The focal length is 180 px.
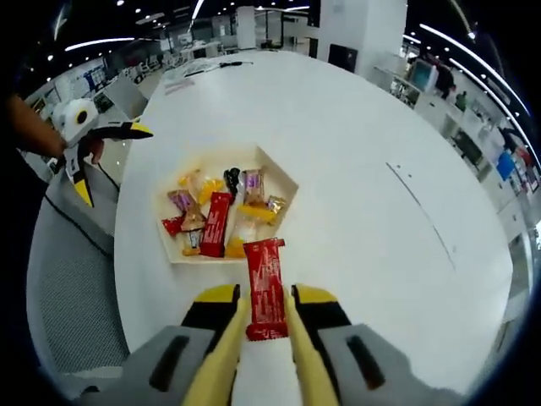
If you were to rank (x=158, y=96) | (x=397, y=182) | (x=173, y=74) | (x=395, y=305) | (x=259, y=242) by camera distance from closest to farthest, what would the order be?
1. (x=259, y=242)
2. (x=395, y=305)
3. (x=397, y=182)
4. (x=158, y=96)
5. (x=173, y=74)

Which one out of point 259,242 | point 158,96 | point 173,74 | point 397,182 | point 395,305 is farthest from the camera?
point 173,74

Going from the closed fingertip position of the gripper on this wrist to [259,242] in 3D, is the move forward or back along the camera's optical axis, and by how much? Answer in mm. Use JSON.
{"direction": "forward", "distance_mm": 23}

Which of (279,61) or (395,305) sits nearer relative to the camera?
(395,305)

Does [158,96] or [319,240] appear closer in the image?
[319,240]

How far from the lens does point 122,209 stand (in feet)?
0.873

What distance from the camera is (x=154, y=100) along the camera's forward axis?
576 millimetres

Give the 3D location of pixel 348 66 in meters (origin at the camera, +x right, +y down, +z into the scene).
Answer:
(1.146, -1.978, 1.710)

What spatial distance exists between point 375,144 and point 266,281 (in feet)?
1.369

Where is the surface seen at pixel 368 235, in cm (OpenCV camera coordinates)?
(15.5, 4.3, 23.7)

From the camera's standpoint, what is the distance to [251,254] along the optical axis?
0.477 feet

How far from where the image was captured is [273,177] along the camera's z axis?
10.91 inches

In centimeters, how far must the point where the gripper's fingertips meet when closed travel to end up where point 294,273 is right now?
9.2

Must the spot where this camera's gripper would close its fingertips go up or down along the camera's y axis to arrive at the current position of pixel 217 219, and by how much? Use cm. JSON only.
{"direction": "up", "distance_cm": 3.9}

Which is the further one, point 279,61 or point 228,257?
point 279,61

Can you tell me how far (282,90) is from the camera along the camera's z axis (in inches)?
20.66

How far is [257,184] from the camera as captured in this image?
0.254 m

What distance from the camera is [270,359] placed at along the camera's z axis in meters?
0.152

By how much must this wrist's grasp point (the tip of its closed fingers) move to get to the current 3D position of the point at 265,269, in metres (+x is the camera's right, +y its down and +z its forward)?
(-0.013, -0.005, 0.010)

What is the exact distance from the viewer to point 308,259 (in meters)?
0.222

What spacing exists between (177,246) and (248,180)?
13.9cm

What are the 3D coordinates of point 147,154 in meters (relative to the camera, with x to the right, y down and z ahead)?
(-0.293, -0.129, 0.350)

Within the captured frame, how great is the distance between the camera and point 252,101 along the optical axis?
46.9 cm

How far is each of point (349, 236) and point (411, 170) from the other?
0.902 feet

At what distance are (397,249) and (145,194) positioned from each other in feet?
1.492

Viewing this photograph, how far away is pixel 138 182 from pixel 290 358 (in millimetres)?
406

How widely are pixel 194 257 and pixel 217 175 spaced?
0.146 meters
